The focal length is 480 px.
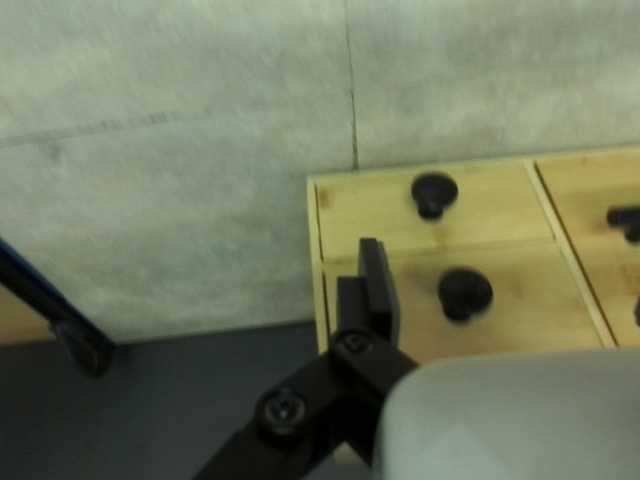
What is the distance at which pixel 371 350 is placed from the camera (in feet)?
0.339

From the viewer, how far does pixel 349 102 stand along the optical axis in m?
0.311

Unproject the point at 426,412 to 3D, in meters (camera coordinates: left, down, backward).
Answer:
(-0.016, 0.026, -0.072)

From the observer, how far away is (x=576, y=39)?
285 millimetres

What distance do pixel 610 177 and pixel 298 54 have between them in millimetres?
235

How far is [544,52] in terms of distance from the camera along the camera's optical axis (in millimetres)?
290

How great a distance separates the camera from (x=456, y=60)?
0.291 metres

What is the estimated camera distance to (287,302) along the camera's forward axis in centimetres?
52.1

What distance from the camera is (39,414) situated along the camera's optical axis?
569mm

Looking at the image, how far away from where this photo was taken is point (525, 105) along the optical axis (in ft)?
1.058

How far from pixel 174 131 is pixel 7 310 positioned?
32.1cm

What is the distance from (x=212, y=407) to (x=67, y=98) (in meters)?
0.386

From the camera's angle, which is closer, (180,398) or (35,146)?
(35,146)

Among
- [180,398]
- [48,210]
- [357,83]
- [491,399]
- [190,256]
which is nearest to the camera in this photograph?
[491,399]

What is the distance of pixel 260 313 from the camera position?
1.758 feet

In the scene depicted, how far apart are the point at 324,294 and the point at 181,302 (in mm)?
258

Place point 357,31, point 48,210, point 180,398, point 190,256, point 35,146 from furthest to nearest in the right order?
point 180,398, point 190,256, point 48,210, point 35,146, point 357,31

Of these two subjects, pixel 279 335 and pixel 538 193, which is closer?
pixel 538 193

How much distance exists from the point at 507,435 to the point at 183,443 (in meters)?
0.546

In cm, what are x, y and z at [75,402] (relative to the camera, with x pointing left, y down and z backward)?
(29.5, 19.6, -57.2)

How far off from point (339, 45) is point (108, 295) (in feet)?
1.145

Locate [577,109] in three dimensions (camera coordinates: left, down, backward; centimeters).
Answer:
(-17.7, -9.0, -32.8)
